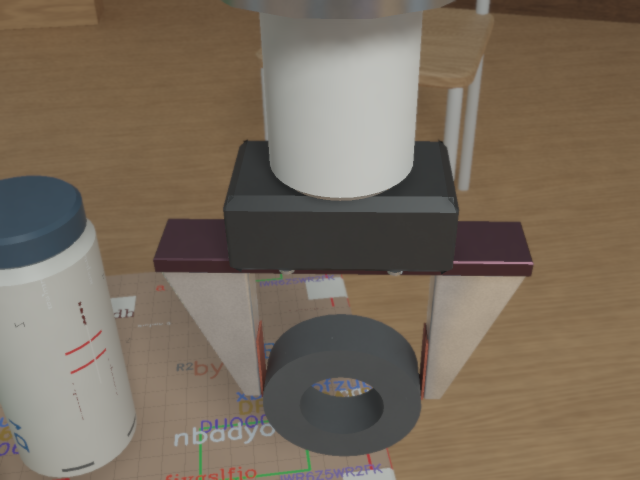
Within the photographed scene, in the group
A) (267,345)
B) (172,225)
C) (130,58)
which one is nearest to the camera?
(172,225)

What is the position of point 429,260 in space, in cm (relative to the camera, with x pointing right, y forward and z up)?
(3.3, 22.1, -0.6)

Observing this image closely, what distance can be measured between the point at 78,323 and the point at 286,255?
14.2 cm

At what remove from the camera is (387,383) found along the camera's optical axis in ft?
0.883

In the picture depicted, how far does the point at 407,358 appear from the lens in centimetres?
27.4

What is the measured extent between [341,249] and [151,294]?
0.300 meters

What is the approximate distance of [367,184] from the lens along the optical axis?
0.205 meters

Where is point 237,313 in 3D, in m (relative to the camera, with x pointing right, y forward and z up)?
(-0.029, 0.255, -0.026)

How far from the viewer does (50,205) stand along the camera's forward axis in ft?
1.017

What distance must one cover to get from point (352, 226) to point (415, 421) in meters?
0.102

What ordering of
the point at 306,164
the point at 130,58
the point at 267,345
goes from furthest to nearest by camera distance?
the point at 130,58 → the point at 267,345 → the point at 306,164

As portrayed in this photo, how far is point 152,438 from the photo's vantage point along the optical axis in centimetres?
39.0

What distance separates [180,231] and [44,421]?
0.151m

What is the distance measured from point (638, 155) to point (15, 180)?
6.658 ft

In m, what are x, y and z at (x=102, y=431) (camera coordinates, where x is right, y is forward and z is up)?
(-0.106, 0.358, -0.094)

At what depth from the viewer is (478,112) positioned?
2.321 metres

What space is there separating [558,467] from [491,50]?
6.444 ft

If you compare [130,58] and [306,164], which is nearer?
[306,164]

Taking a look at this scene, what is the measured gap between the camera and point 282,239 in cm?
21.9

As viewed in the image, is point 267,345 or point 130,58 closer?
point 267,345

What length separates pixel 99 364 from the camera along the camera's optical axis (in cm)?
34.1

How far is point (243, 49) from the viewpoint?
9.330 feet

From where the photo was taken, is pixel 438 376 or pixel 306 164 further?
pixel 438 376
